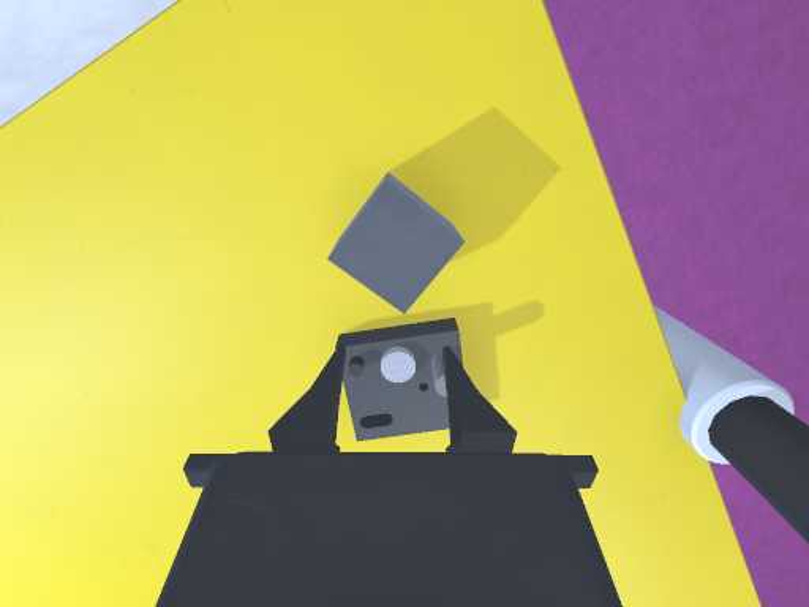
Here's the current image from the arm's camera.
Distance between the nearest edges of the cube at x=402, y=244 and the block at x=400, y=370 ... 3.5 cm
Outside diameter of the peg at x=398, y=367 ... 2.8 cm
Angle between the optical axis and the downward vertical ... 21°
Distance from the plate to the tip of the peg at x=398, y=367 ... 0.9 cm
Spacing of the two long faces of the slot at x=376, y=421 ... 1.3 cm
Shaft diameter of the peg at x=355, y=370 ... 1.2 cm
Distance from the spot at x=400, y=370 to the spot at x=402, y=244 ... 11.1 cm
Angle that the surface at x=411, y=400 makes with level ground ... 0°
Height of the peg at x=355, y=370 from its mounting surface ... 1.2 cm
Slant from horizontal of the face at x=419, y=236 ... 0°
